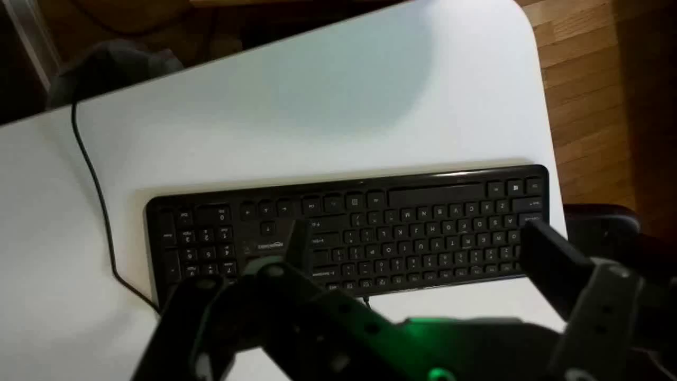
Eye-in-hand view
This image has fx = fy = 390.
**Camera-to-pixel (467, 47) range, in centimetres?**
Around 42.3cm

**Quick check: how far is pixel (633, 138) from pixel (623, 23), in centimetres?**
Around 36.3cm

**Camera-to-pixel (242, 69) range, in centimetres?**
Around 39.8cm

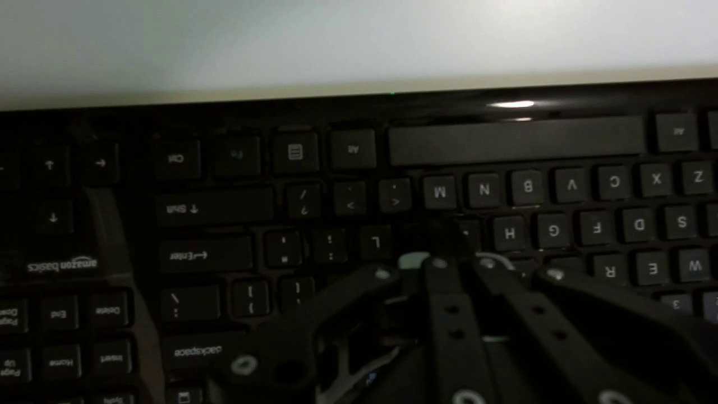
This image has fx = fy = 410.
**Camera-to-pixel (611, 178) range, in centimetres?**
Around 17.7cm

**Quick check: how far is pixel (601, 142) from pixel (519, 85), in centimetres?**
Around 4.3cm

**Camera-to-pixel (519, 85) range, in centimetres?**
Around 19.1cm

